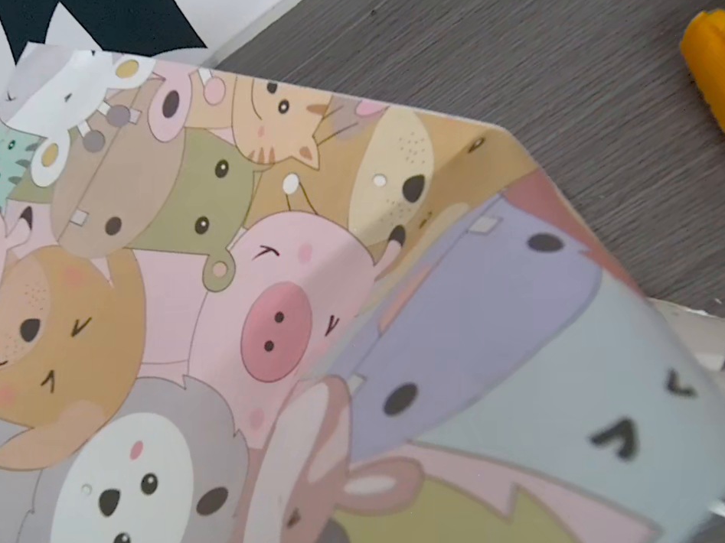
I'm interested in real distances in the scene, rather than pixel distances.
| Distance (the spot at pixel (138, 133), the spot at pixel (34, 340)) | 2.9 in. |
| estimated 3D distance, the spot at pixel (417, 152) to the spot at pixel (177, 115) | 3.2 in. |
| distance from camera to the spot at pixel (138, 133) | 6.6 in. |
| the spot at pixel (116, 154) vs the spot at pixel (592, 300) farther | The spot at pixel (116, 154). |
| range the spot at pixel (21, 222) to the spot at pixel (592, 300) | 6.9 in. |
